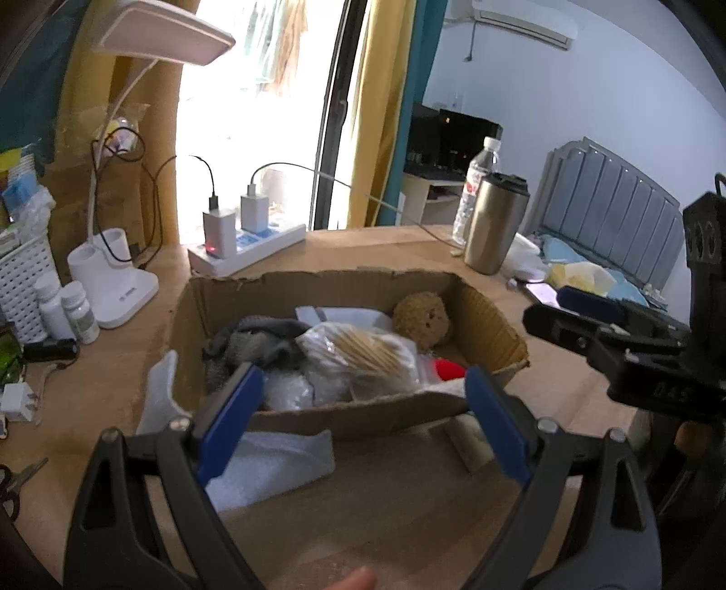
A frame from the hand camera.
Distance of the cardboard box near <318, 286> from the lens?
Looks like 23.9 centimetres.
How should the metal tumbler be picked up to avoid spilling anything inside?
Grip its sides firmly and keep it upright.
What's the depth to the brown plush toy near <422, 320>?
Depth: 24.2 centimetres.
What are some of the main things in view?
An open cardboard box of assorted items, a white desk lamp, a power strip with chargers, a plastic bottle, a metal tumbler, small white bottles, scissors and black gripper parts are in view.
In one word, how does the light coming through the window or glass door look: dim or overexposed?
Overexposed
